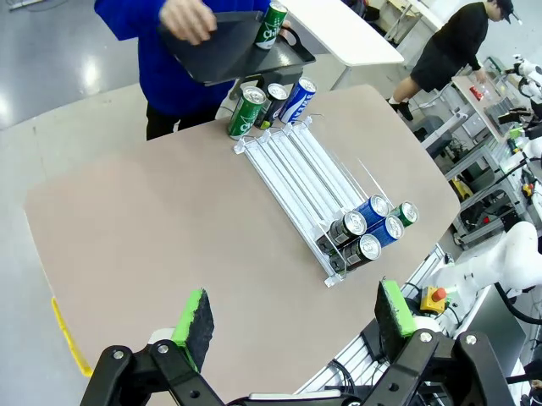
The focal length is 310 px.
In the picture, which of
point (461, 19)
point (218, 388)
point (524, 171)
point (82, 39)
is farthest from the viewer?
point (524, 171)

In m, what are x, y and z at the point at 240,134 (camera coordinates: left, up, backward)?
(0.070, 0.167, -0.695)

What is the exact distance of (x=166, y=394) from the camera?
430 millimetres

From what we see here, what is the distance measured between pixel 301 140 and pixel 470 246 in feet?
7.43

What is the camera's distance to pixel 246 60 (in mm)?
637

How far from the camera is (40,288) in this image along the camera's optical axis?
3.526 feet

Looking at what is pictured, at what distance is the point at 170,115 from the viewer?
0.89 m

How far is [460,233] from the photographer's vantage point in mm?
2260

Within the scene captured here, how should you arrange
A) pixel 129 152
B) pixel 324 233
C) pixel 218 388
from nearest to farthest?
pixel 218 388 → pixel 129 152 → pixel 324 233

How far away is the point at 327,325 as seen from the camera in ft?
1.96

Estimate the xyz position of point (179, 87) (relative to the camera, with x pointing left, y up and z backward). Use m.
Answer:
(0.245, 0.323, -0.765)

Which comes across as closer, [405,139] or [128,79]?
[405,139]

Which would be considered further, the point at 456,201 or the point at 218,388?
the point at 456,201

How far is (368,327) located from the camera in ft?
2.57

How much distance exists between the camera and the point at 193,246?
0.56 meters

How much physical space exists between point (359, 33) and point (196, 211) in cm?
128.4

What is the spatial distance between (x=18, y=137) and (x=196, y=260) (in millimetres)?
1566

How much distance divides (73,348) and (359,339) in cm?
109.0

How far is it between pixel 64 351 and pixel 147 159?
3.449 ft

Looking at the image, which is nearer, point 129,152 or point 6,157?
point 129,152

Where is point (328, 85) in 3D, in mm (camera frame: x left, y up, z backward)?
(-504, 1070, -2521)

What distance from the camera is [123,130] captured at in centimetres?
158.2

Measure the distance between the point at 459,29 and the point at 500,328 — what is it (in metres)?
1.79
